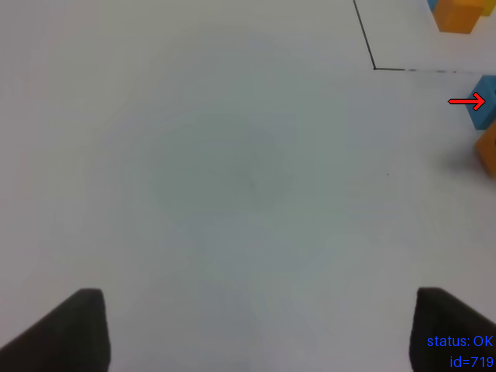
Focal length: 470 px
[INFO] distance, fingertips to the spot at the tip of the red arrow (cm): 43
